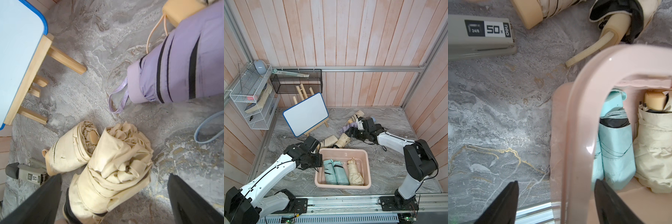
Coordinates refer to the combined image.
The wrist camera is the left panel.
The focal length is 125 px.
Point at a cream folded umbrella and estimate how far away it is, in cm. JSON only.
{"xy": [118, 151], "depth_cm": 13.1}
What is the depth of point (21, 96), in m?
0.255
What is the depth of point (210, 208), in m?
0.061
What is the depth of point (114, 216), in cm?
19.5
